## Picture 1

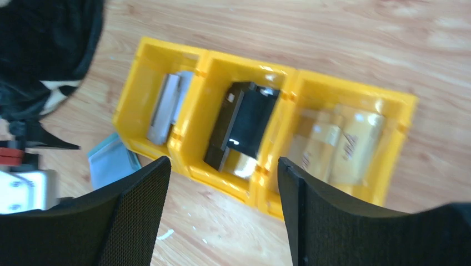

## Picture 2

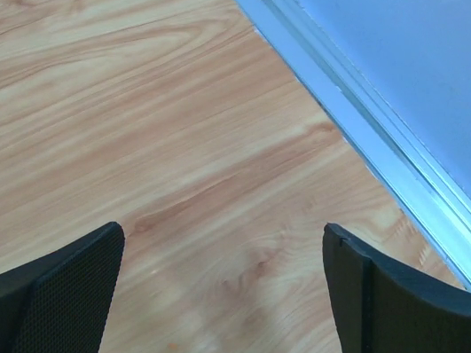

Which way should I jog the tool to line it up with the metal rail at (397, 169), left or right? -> right
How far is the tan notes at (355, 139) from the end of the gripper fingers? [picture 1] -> 21.8 centimeters
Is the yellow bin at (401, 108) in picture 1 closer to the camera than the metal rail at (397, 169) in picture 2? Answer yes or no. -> yes
